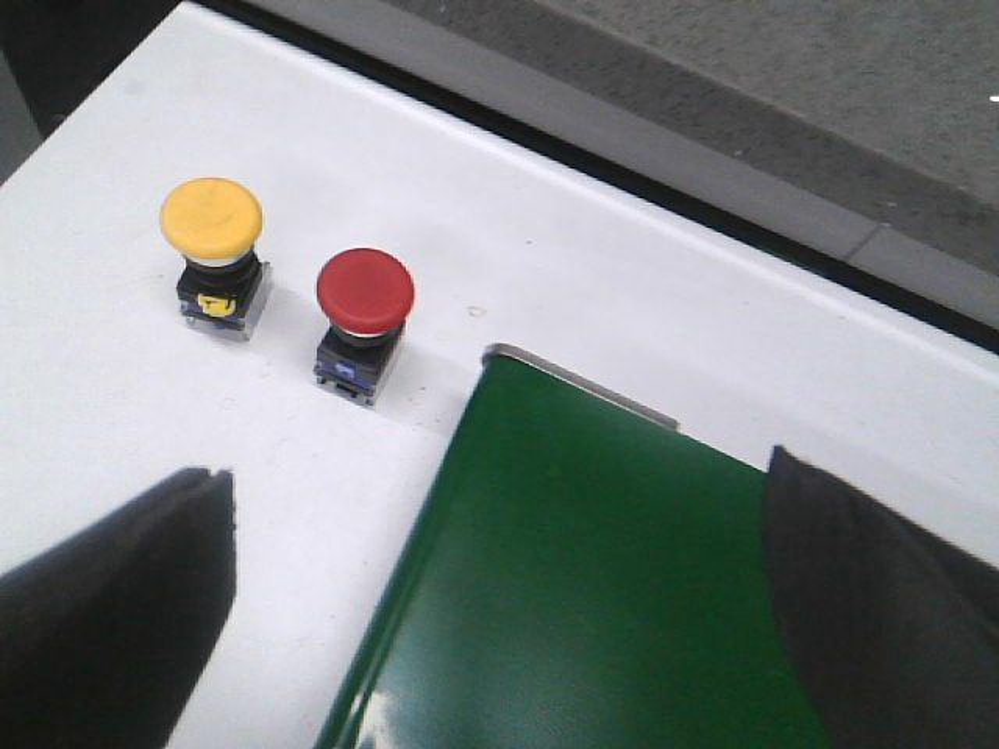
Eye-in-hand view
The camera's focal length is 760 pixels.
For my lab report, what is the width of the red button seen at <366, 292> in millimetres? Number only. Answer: 37
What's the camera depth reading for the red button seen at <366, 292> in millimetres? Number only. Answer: 294
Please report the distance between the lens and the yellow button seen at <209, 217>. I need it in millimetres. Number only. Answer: 296
